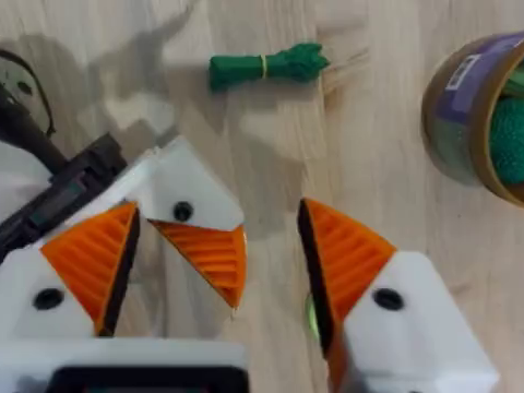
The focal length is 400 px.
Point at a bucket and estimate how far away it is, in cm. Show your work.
Position in the image: (467, 83)
Opposite edges: (487, 36), (487, 189)
Size in the image = 189 - 36 = 153 px
Actual size: about 12.6 cm
Depth = focal length * actual size / size in the image = 400 * 12.6 / 153 = 32.9 cm
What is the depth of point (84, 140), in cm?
37.0
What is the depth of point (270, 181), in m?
0.39
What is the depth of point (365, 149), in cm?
37.9
